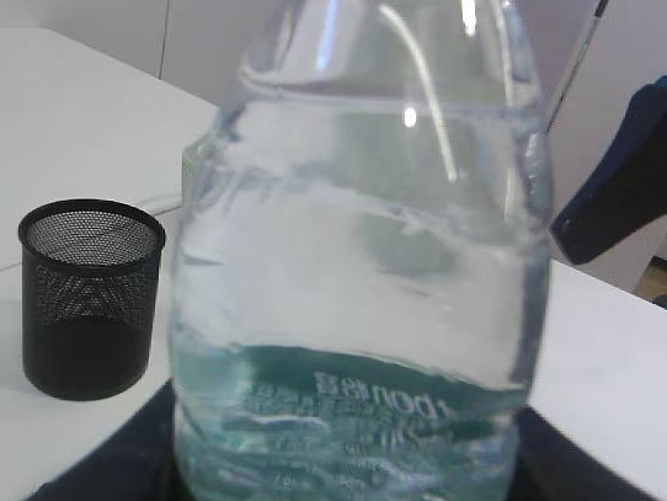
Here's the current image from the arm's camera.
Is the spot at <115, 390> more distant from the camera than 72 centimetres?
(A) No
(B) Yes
(A) No
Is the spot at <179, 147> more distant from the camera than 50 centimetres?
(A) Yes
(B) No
(A) Yes
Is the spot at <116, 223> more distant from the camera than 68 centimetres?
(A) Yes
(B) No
(B) No
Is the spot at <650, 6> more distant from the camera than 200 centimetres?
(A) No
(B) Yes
(A) No
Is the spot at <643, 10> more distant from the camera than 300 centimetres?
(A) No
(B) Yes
(A) No
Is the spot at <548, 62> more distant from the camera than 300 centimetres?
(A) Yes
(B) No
(B) No
